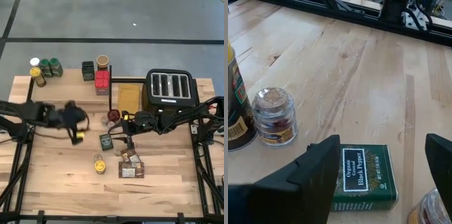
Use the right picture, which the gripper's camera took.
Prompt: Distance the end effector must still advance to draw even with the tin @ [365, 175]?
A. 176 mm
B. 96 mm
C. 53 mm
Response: C.

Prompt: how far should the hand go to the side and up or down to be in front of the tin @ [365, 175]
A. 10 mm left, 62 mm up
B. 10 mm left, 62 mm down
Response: B.

